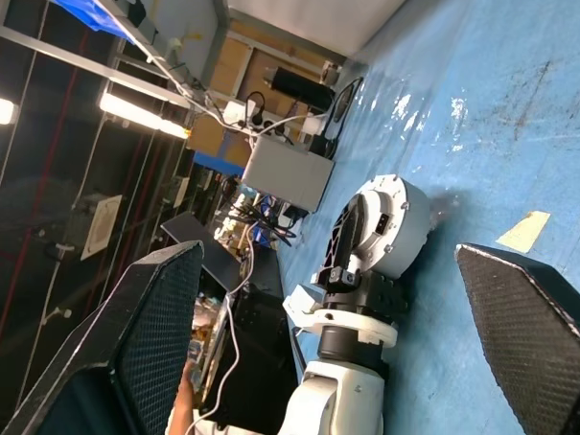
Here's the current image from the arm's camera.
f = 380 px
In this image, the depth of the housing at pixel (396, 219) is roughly 0.269 meters.
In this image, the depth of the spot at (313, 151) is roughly 0.872 meters.
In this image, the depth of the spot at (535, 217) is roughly 0.207 meters.
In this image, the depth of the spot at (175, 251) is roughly 0.093 meters.
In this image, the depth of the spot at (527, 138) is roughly 0.238 meters.
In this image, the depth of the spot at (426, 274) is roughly 0.287 meters.
